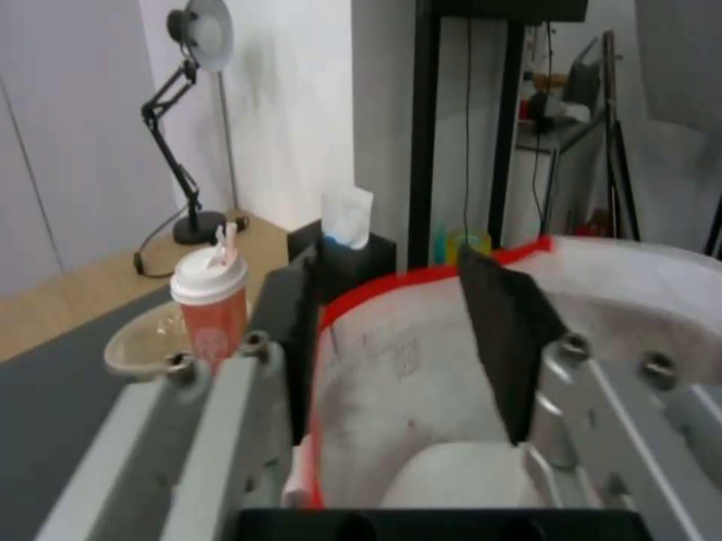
Compute the depth of the surface at x=617, y=288 in camera coordinates. Use centimetres.
=> Approx. 18.1 centimeters
Estimate the true distance between the surface at x=557, y=151 and the surface at x=64, y=112. Use centimetres.
=> Approx. 180.8 centimeters
How far off is the surface at x=640, y=327 from whoever took this picture? Use centimetres.
=> Approx. 17.9 centimeters
Along the viewing direction, how far away is the surface at x=557, y=151? Use centimetres.
=> Approx. 153.9 centimeters
From this vantage point, how far off is the surface at x=125, y=197? Use centimetres.
=> Approx. 130.4 centimeters
Looking at this photo, what's the depth of the surface at x=64, y=112? Use centimetres.
=> Approx. 112.6 centimeters
